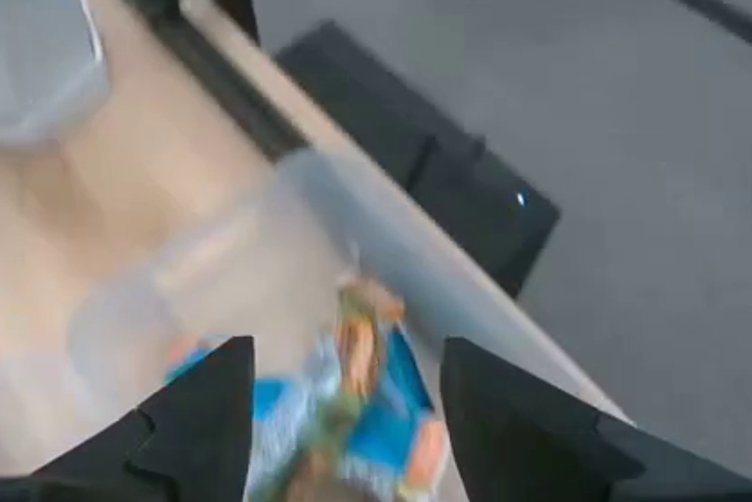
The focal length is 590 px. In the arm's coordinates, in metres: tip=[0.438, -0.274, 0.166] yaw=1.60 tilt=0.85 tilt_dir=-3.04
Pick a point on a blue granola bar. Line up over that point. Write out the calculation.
Blue granola bar: pixel (384, 441)
Spot straight below the gripper: (349, 468)
Gap right in the picture ≈ 0.013 m
Gap up in the picture ≈ 0.010 m
Picture right, in the arm's axes = (cos(yaw), sin(yaw)) = (cos(1.60), sin(1.60)) = (-0.029, 1.000)
Picture up, in the arm's axes = (-sin(yaw), cos(yaw)) = (-1.000, -0.029)
Move = gap right × picture right + gap up × picture up = 0.013 × (-0.029, 1.000) + 0.010 × (-1.000, -0.029) = (-0.010, 0.013) m
Goal = tip + move = (0.438, -0.274) + (-0.010, 0.013) = (0.428, -0.261) m
Length of the move = √((-0.010)² + 0.013²) = 0.016 m
Lined up to begin with (within 0.02 m)? 0.016 < 0.02, so yes
